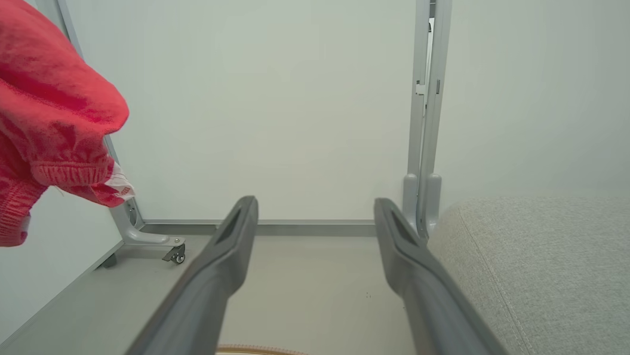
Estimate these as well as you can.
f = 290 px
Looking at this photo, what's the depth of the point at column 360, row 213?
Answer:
95.4 cm.
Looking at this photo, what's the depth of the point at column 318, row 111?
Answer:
83.9 cm.
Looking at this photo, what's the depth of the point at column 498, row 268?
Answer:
36.4 cm.
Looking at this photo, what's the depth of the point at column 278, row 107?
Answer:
84.7 cm.
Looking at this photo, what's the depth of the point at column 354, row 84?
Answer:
80.2 cm.
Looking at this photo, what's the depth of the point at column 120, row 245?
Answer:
92.4 cm.
